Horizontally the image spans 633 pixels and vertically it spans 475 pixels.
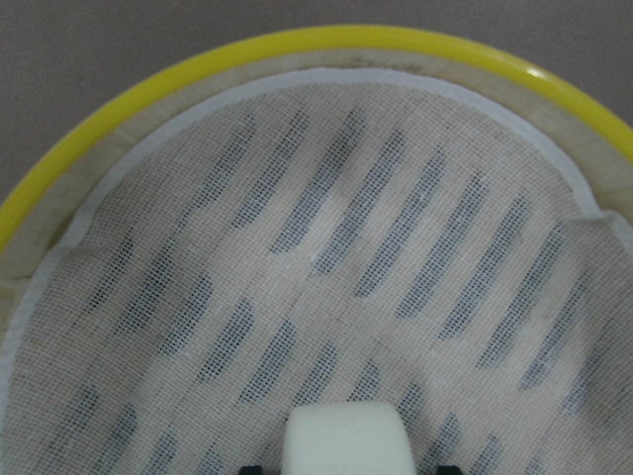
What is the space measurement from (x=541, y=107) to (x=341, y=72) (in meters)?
0.067

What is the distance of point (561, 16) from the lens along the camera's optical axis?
0.196 metres

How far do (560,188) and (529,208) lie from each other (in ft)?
0.040

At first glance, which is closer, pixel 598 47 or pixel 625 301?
pixel 625 301

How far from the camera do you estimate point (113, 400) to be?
15.3 cm

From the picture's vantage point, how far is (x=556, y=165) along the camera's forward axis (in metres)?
0.160

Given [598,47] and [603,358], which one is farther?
[598,47]

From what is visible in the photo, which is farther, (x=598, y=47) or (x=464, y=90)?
(x=598, y=47)

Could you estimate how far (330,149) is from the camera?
159mm

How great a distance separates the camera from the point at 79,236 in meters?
0.150

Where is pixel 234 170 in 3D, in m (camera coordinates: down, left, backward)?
(-0.024, 0.028, -0.157)

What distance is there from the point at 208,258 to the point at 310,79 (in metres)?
0.070

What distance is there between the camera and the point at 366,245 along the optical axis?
0.162 m

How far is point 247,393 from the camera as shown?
0.160 meters

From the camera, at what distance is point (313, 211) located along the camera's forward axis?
162 mm

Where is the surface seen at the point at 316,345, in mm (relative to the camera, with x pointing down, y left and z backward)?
(37, 0, -162)

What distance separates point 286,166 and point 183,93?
0.133 ft

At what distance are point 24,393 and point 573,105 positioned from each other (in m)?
0.194

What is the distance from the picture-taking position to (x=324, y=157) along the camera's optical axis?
0.523 ft

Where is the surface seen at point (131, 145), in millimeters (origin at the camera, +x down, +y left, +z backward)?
(-30, 59, -146)

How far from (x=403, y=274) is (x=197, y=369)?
0.261 ft
